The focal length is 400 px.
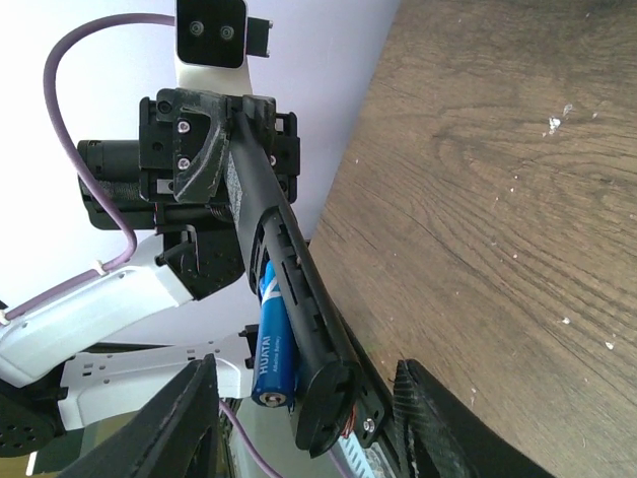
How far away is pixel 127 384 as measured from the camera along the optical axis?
403 mm

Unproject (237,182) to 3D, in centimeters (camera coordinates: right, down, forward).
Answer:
(-3.3, -2.3, 15.9)

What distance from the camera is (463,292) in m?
0.393

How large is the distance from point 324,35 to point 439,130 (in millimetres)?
294

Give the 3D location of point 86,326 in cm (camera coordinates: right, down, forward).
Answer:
(-20.7, 7.8, 34.8)

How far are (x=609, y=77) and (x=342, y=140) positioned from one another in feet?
1.533

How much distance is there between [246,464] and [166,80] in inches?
29.40

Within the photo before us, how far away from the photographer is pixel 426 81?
500 millimetres

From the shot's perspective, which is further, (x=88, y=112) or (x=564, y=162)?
(x=88, y=112)

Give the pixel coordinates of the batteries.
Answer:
(276, 341)

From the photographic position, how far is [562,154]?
32.4 cm

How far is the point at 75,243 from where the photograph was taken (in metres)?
0.658

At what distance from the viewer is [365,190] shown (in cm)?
58.7

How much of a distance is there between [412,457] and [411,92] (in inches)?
20.22

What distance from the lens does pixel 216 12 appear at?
0.755ft

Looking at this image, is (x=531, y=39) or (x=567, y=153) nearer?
(x=567, y=153)

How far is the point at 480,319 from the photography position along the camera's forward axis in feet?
1.213

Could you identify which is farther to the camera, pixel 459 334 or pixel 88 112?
pixel 88 112
